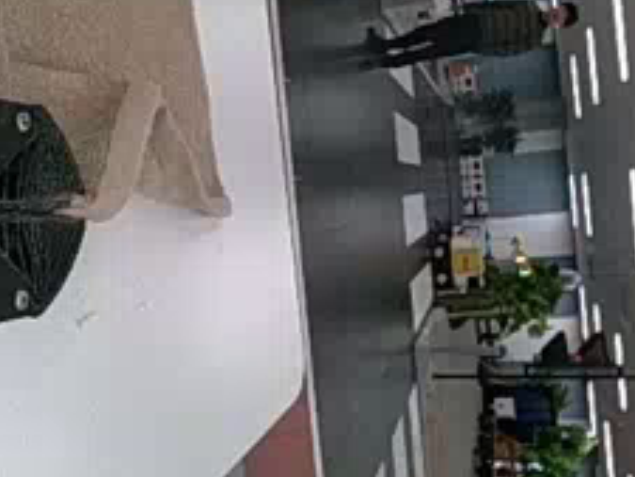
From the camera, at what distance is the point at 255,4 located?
56.5cm

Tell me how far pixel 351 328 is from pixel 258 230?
3719 mm

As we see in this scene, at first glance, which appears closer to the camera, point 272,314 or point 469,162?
point 272,314

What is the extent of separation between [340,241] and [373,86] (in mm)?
2155

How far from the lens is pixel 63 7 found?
296 mm

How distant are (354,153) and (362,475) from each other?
7.419 feet

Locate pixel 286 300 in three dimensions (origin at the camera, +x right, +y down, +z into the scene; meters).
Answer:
(-0.030, 0.058, 0.578)

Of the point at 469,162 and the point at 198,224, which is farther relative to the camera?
the point at 469,162

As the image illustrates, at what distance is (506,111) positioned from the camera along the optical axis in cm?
1190.1

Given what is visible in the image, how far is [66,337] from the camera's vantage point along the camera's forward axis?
0.290m

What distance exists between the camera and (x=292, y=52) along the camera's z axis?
11.013ft

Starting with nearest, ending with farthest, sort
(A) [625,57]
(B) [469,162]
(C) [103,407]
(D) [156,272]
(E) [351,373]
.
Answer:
1. (C) [103,407]
2. (D) [156,272]
3. (E) [351,373]
4. (A) [625,57]
5. (B) [469,162]

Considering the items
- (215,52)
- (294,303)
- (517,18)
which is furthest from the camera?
(517,18)

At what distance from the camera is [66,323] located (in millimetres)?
290

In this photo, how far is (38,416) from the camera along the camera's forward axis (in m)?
0.269

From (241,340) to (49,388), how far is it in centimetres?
21.2

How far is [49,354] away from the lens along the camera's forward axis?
0.278m

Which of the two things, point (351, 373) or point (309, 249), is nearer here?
point (309, 249)

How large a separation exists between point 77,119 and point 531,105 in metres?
12.542

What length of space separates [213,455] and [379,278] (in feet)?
15.814

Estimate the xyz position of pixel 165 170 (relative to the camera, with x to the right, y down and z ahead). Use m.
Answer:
(-0.092, -0.041, 0.362)

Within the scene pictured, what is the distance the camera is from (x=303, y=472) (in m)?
3.184

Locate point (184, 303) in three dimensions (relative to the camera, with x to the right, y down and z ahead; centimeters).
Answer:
(-8.7, 4.2, 40.0)
